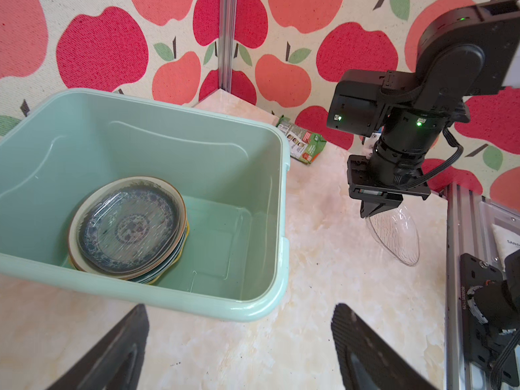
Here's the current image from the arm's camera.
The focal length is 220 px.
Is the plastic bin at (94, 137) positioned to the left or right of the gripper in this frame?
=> I'm going with left.
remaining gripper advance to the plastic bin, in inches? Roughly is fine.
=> Around 13 in to go.
